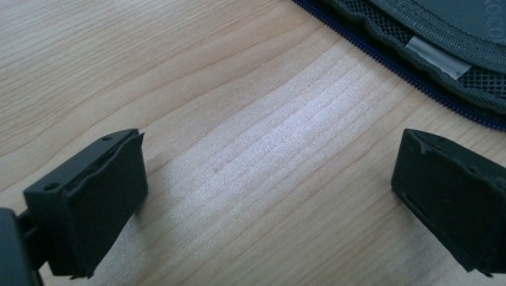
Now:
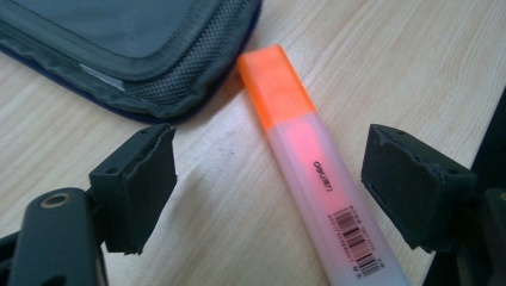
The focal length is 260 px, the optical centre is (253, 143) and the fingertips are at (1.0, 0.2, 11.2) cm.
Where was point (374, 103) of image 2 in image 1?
out of view
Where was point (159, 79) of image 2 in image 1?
out of view
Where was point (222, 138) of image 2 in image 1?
out of view
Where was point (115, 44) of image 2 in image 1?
[473, 26]
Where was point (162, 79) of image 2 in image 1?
out of view
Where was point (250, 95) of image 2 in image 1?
out of view
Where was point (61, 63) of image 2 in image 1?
[391, 33]
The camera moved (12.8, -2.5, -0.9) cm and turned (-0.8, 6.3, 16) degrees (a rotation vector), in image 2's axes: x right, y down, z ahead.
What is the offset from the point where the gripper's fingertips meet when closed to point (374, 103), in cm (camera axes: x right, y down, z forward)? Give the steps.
Same point in image 1: out of view, so can't triangulate
Depth by eye: about 13.3 cm
Right of the camera = (x - centre x) * depth / focal length = (374 - 253) * 13.3 / 260 = 6.2 cm
Down from the camera = (y - centre y) * depth / focal length = (103 - 143) * 13.3 / 260 = -2.0 cm
Offset = (right, down, depth) - fingertips = (6.2, -2.0, 13.3) - (1.0, 0.2, 11.2) = (5.2, -2.2, 2.1) cm
Is that point where the fingertips would close? no
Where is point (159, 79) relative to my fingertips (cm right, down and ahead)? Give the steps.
Same point in image 1: out of view, so can't triangulate
Depth by eye: about 11.9 cm
Right of the camera = (x - centre x) * depth / focal length = (159 - 253) * 11.9 / 260 = -4.3 cm
Down from the camera = (y - centre y) * depth / focal length = (79 - 143) * 11.9 / 260 = -2.9 cm
Offset = (right, down, depth) - fingertips = (-4.3, -2.9, 11.9) - (1.0, 0.2, 11.2) = (-5.3, -3.1, 0.7) cm
Is that point where the fingertips would close? no
